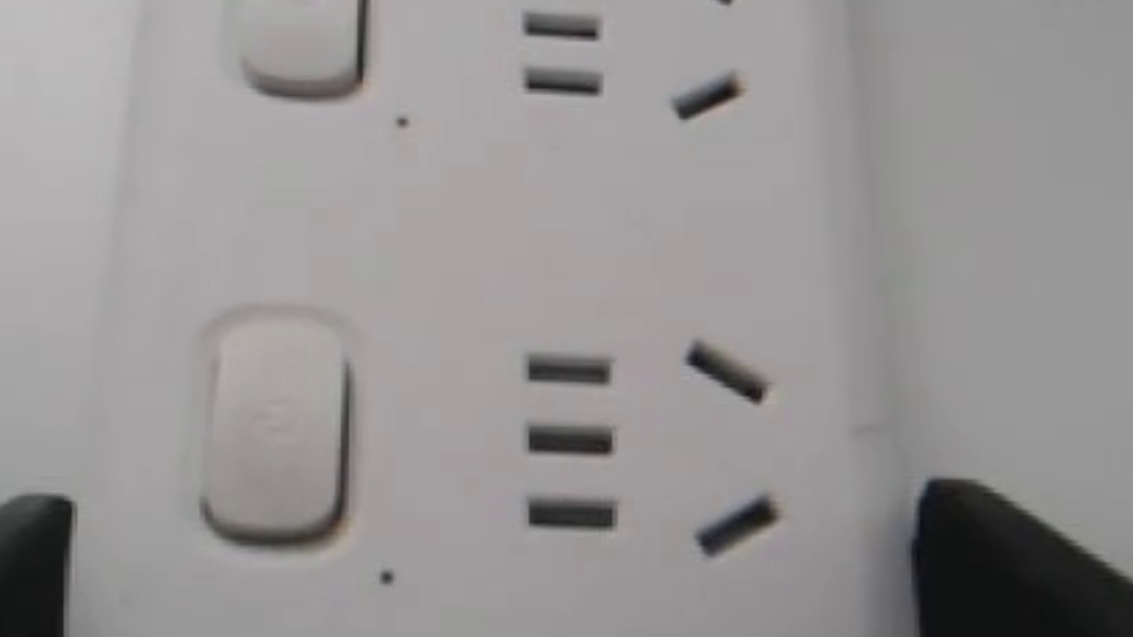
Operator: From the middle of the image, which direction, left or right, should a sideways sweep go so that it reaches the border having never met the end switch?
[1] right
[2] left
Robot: 1
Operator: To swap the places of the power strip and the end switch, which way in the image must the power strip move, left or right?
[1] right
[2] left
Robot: 2
